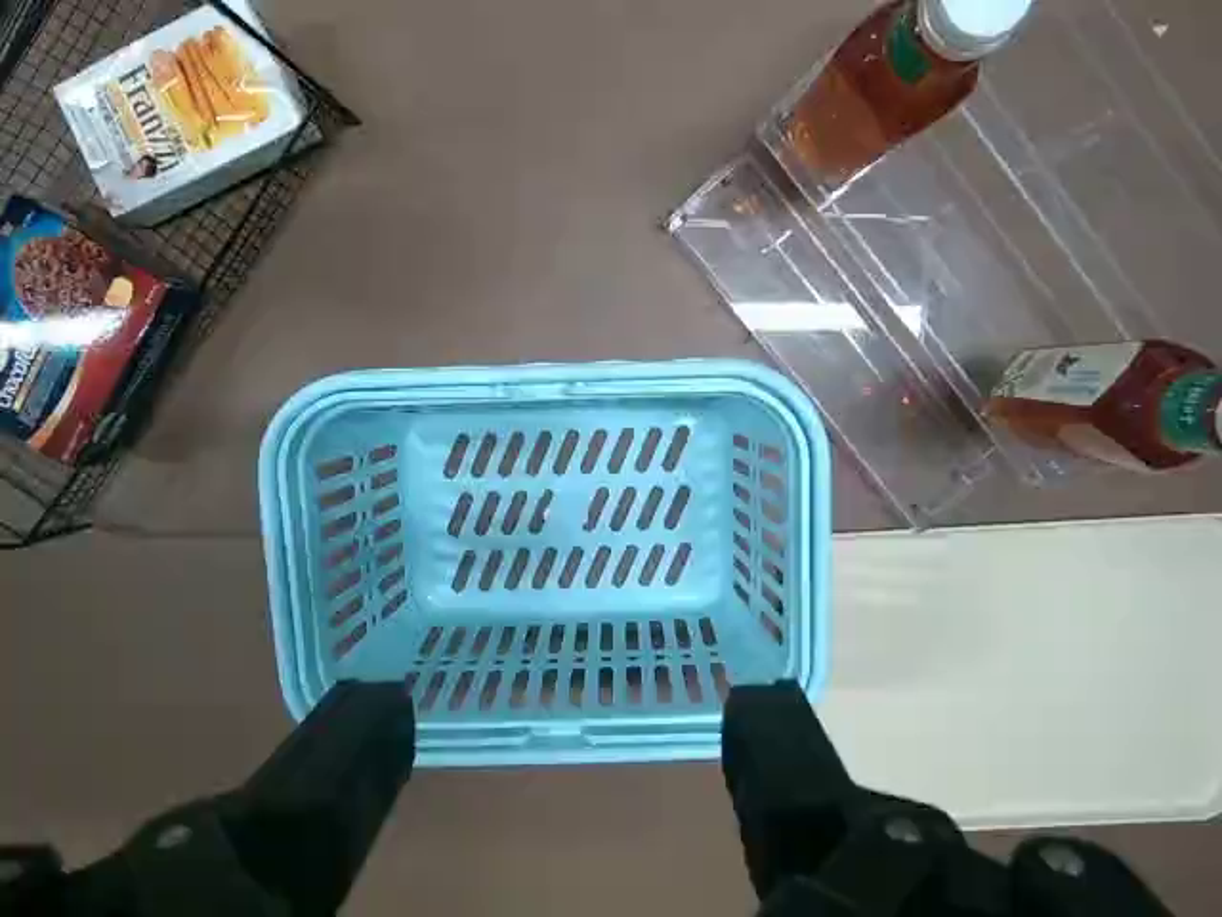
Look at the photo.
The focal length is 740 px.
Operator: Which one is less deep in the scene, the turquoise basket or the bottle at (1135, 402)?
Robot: bottle
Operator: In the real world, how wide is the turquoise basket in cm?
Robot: 31.9
